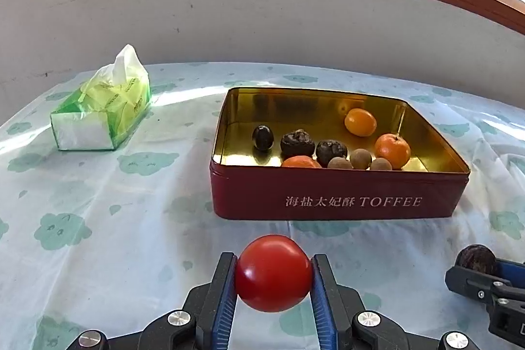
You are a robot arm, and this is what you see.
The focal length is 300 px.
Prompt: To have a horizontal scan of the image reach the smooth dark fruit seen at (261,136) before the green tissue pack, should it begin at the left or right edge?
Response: Right

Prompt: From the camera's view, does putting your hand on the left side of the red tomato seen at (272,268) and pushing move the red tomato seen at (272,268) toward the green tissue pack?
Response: No

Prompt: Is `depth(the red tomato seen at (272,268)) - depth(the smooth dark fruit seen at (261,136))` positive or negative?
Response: Negative

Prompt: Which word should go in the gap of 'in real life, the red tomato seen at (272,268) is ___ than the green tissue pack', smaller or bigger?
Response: Smaller

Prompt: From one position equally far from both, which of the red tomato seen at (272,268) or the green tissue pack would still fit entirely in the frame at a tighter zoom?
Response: The red tomato

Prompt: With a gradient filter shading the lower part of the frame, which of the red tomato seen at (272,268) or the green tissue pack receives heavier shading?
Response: The red tomato

